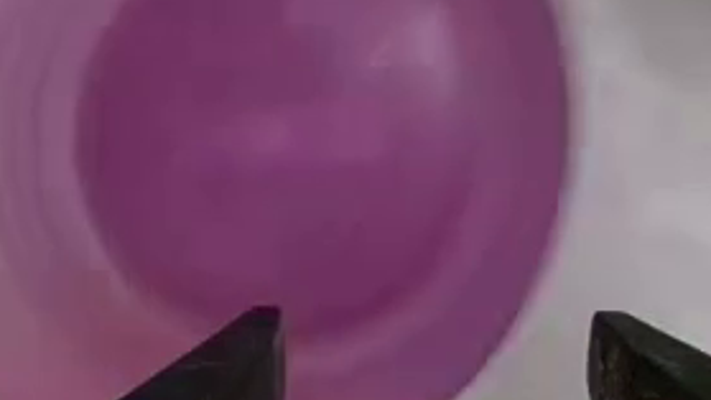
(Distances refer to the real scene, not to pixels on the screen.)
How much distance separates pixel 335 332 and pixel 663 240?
0.071m

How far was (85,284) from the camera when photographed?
18.9 centimetres

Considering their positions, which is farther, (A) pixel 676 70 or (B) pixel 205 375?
(A) pixel 676 70

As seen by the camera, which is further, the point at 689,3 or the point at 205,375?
the point at 689,3

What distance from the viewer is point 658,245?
16.5cm

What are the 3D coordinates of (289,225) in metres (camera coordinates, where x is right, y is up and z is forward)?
(-0.014, -0.006, 0.181)

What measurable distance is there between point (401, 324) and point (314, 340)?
2.0cm

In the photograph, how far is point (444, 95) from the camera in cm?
17.1

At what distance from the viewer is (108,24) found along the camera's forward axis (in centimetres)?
18.6

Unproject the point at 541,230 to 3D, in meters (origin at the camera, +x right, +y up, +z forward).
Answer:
(0.038, -0.006, 0.169)

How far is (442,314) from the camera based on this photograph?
174 millimetres

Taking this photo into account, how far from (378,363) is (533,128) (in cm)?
6.0

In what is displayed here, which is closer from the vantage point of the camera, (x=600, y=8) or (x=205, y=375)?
(x=205, y=375)

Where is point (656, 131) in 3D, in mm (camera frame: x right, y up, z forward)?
(60, 14, 164)

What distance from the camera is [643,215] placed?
0.165 m

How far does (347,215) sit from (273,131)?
0.024 m

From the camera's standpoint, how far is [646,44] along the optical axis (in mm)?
164

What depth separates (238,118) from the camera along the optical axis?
0.182 metres

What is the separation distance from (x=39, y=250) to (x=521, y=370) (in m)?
0.111

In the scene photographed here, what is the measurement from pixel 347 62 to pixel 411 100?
0.052ft

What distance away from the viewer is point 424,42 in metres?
0.172
